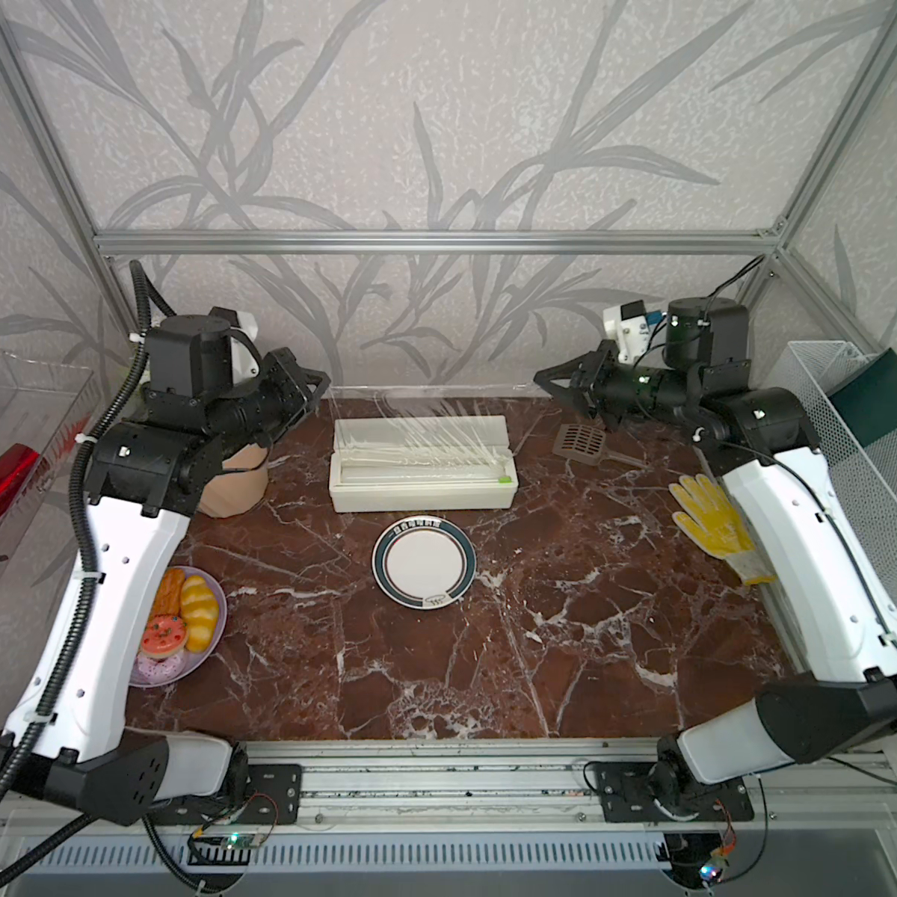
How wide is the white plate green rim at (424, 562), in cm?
17.9
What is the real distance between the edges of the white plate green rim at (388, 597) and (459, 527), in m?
0.179
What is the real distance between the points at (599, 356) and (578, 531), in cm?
52.3
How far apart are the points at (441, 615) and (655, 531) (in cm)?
43.9
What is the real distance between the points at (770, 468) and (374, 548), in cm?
65.5
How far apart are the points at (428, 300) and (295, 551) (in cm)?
54.5
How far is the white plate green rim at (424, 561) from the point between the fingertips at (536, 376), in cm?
43.1
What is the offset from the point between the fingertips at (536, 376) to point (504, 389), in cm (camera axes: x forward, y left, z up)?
-1.2, 4.2, -1.7
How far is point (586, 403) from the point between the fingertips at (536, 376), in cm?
9.4
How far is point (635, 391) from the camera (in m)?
0.574
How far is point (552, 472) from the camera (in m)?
1.113
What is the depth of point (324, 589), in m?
0.949
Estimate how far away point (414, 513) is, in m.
1.051
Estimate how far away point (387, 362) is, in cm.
119.4
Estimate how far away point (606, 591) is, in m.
0.952
